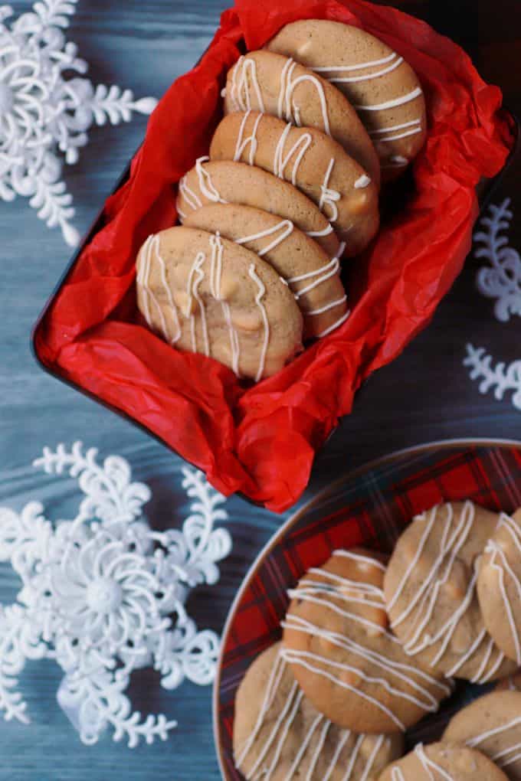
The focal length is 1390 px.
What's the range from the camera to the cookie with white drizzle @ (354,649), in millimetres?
519 millimetres
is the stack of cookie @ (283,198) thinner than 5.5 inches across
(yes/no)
yes
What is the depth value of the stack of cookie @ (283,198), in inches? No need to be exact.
18 inches
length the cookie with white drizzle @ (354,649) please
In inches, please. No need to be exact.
3 inches
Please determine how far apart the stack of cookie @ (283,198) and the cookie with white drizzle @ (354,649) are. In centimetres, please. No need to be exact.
17 centimetres
